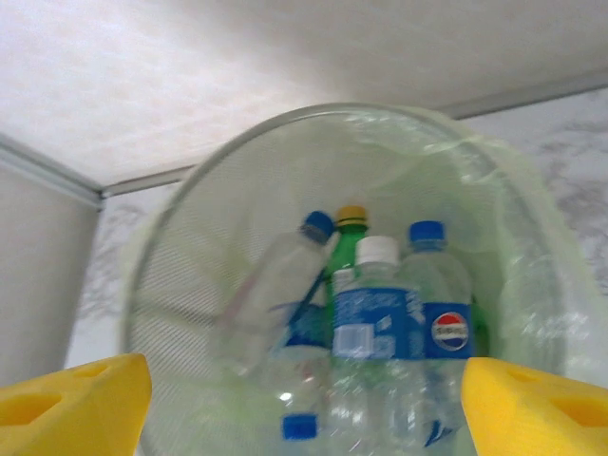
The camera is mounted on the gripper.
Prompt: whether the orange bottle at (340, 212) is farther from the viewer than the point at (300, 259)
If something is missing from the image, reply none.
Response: none

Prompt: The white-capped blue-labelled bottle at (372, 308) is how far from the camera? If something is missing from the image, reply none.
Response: Looks like 24.5 centimetres.

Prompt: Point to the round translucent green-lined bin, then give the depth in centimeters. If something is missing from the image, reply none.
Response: (181, 286), 29.9 centimetres

